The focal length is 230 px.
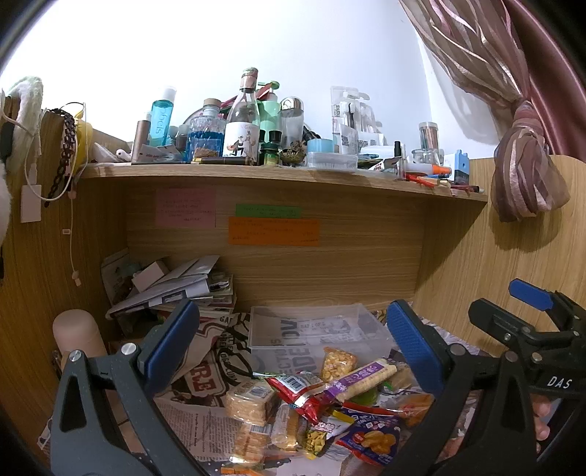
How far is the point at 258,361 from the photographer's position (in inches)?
12.86

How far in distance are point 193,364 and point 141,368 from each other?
34.8 cm

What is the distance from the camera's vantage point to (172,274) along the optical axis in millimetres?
382

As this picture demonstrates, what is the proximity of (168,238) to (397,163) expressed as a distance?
487mm

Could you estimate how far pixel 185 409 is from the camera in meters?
0.227

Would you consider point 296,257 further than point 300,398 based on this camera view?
Yes

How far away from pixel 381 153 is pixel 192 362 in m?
0.547

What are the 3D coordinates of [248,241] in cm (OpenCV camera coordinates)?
(-10.0, 1.2, 49.5)

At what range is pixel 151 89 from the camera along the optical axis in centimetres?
39.8

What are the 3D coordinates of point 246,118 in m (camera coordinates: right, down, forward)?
(-0.066, -0.167, 0.284)

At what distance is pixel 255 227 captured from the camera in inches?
19.39

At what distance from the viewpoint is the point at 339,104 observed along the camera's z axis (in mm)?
430

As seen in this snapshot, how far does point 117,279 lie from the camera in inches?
14.55

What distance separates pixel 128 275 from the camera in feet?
1.327

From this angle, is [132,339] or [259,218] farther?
[259,218]

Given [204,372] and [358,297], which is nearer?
[204,372]

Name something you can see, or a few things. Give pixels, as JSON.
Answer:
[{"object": "clear plastic box", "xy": [311, 337]}]

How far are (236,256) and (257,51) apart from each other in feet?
1.731
